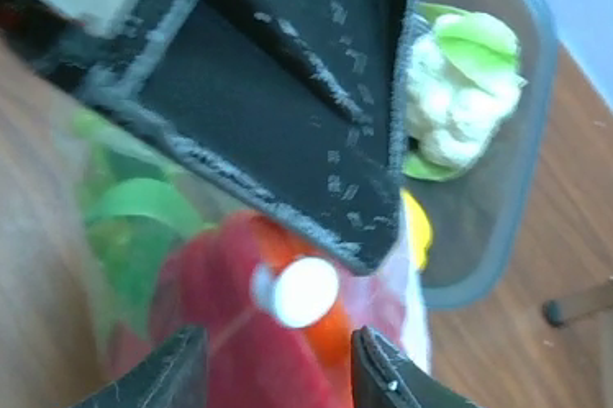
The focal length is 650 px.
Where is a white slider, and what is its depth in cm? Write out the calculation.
Pixel: (295, 297)
Endpoints: (256, 301), (340, 285)
Size in the image = √((340 − 256)² + (301 − 285)²) = 86 px
Real size ≈ 1.8 cm
Distance = focal length × real size ÷ size in the image = 650 × 1.8 ÷ 86 = 13.6 cm
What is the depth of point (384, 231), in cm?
13.3
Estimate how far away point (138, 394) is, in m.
0.10
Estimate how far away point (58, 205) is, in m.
0.41
